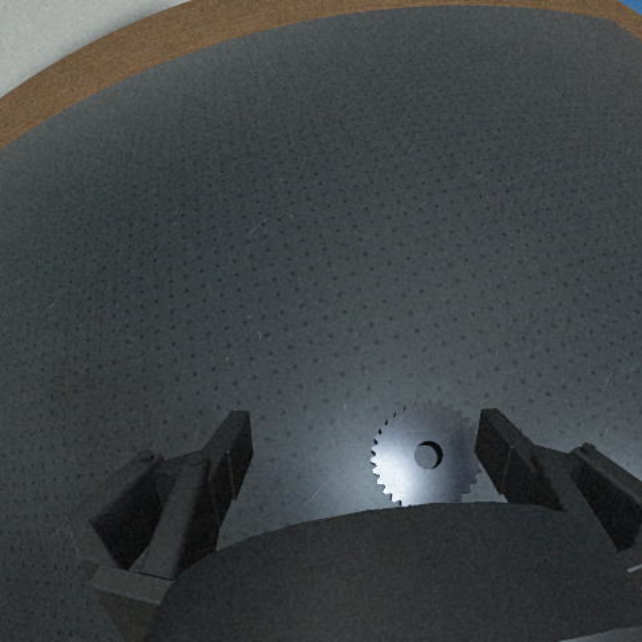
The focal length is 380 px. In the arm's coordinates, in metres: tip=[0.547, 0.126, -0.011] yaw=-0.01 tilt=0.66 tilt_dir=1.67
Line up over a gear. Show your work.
Gear: pixel (447, 448)
Going straight down, the gripper lands at: (367, 447)
Offset right in the image ≈ 0.033 m
Offset up in the image ≈ -0.004 m
Image right, in the arm's axes = (cos(yaw), sin(yaw)) = (cos(-0.01), sin(-0.01)) = (1.000, -0.010)
Image up, in the arm's axes = (-sin(yaw), cos(yaw)) = (0.010, 1.000)
Move = offset right × image right + offset up × image up = 0.033 × (1.000, -0.010) + (-0.004) × (0.010, 1.000) = (0.033, -0.004) m
Target = tip + move = (0.547, 0.126) + (0.033, -0.004) = (0.580, 0.122) m
Distance to move = √(0.033² + (-0.004)²) = 0.033 m
Lined up before the move (within 0.02 m)? 0.033 ≥ 0.02, so no
